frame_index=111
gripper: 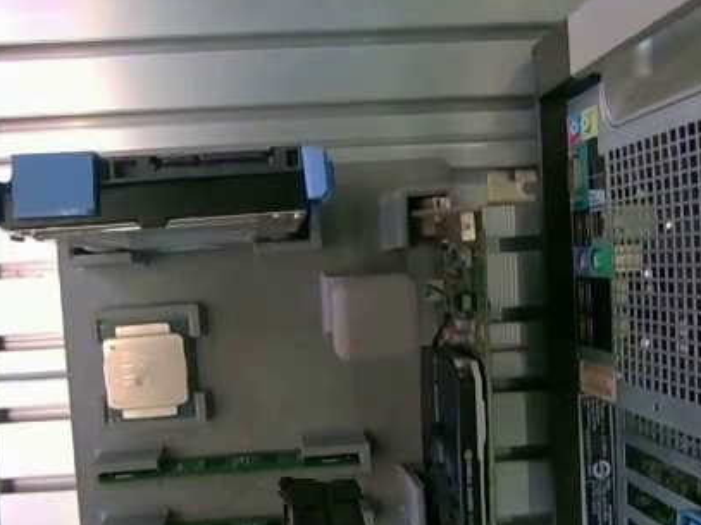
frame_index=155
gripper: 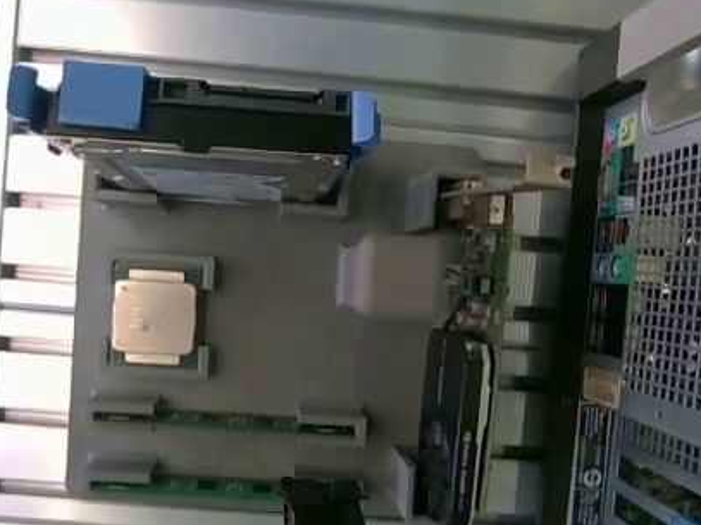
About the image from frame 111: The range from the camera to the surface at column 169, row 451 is 36 cm.
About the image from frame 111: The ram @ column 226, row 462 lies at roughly 35 cm from the camera.
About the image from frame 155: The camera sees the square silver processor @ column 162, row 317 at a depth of 35 cm.
